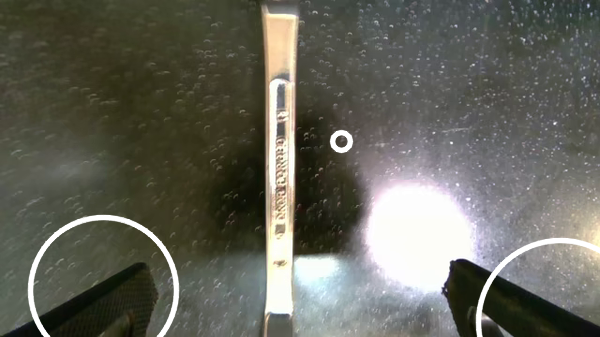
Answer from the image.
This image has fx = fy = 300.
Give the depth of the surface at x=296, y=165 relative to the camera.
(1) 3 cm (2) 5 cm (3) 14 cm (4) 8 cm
3
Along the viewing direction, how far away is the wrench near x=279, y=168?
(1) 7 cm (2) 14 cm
2
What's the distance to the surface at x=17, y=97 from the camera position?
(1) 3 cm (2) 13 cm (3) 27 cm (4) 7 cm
2
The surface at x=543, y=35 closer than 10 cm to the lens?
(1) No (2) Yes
1
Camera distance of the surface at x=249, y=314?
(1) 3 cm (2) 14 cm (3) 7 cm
2
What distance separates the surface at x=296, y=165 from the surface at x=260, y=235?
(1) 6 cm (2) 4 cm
2
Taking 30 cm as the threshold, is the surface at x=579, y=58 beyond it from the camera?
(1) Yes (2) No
2
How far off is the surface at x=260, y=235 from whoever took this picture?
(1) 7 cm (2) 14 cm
2
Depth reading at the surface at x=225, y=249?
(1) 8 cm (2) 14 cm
2
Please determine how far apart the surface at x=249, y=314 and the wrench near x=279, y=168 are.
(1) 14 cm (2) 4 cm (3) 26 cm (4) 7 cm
4
